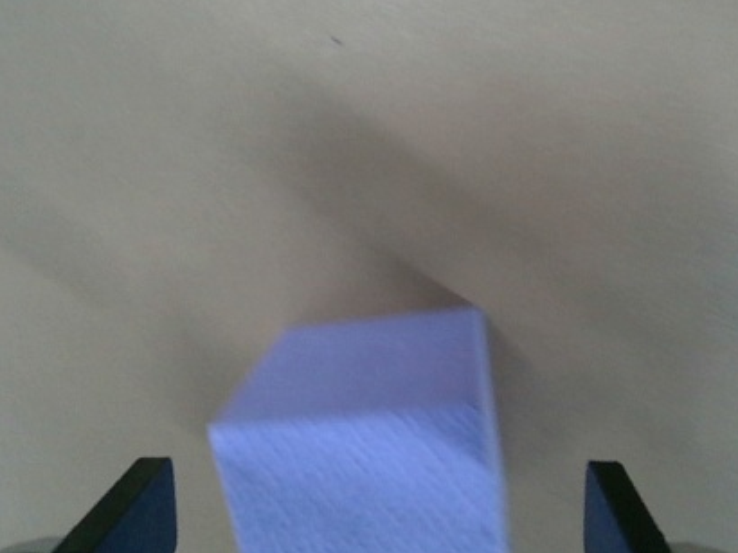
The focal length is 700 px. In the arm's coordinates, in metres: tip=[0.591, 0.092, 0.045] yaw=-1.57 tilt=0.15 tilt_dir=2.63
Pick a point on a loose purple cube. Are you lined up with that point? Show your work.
Loose purple cube: at (373, 503)
Spot straight below the gripper: (379, 500)
Offset right in the image: about 0.000 m
Offset up in the image: about 0.005 m
Image right, in the arm's axes = (cos(yaw), sin(yaw)) = (cos(-1.57), sin(-1.57)) = (0.001, -1.000)
Image up, in the arm's axes = (-sin(yaw), cos(yaw)) = (1.000, 0.001)
Move = offset right * image right + offset up * image up = 0.000 * (0.001, -1.000) + 0.005 * (1.000, 0.001) = (0.005, 0.000) m
Goal = tip + move = (0.591, 0.092) + (0.005, 0.000) = (0.596, 0.092) m
Distance to move = sqrt(0.005^2 + 0.000^2) = 0.005 m
Lined up (within 0.02 m)? 0.005 < 0.02, so yes
